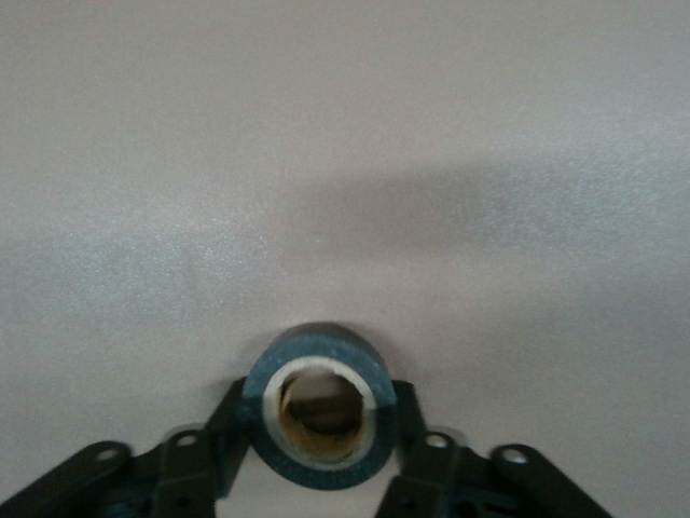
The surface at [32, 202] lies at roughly 5.8 inches from the camera.
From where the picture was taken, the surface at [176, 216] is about 5.8 inches away.
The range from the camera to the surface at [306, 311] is 5.8 inches.
